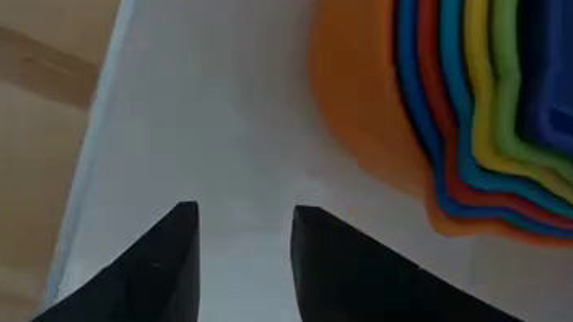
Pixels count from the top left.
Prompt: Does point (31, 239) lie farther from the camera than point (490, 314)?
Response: yes

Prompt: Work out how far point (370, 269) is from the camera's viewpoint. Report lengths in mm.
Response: 79

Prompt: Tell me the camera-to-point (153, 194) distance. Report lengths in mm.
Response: 146

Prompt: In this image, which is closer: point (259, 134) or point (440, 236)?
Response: point (259, 134)

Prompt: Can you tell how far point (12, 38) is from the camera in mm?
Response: 127

